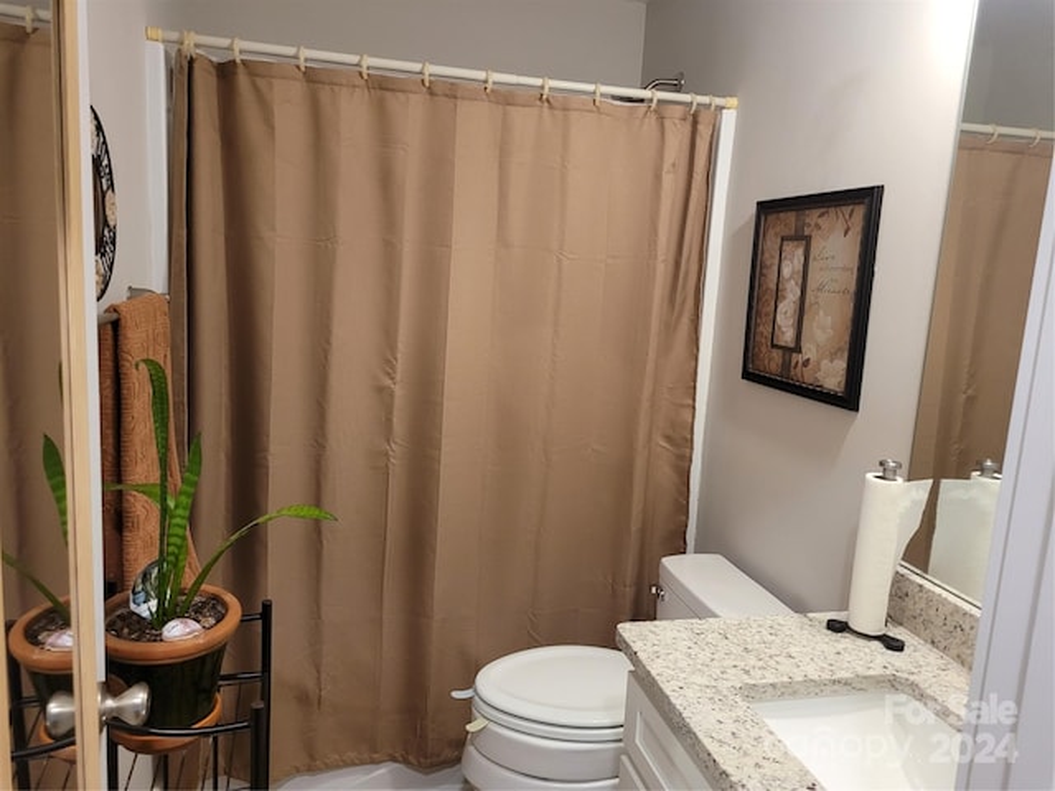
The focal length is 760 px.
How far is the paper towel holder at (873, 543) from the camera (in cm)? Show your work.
Edges: (890, 459), (884, 648)
Physical span ≈ 35.3 cm
Span in the image = √((890 - 884)² + (648 - 459)²) = 189 px
Depth = focal length · physical span / span in the image = 760 · 35.3 / 189 = 141.9 cm
